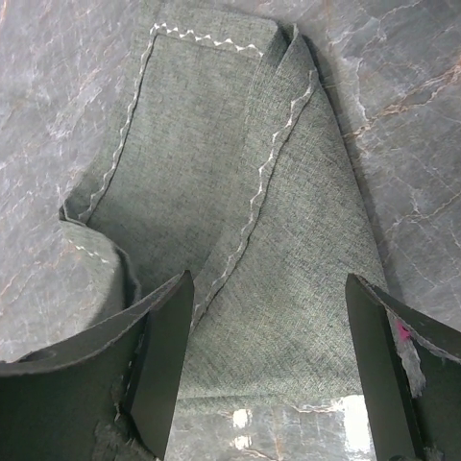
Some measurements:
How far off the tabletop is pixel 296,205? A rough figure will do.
2 cm
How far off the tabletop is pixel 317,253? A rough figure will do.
2 cm
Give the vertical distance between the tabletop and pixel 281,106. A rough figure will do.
3 cm
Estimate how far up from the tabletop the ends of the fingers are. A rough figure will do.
9 cm
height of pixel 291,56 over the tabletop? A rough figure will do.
3 cm
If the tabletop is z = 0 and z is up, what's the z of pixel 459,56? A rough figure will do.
0 cm
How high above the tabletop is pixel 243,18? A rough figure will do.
0 cm
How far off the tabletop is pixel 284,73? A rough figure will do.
3 cm
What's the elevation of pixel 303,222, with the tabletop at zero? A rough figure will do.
2 cm
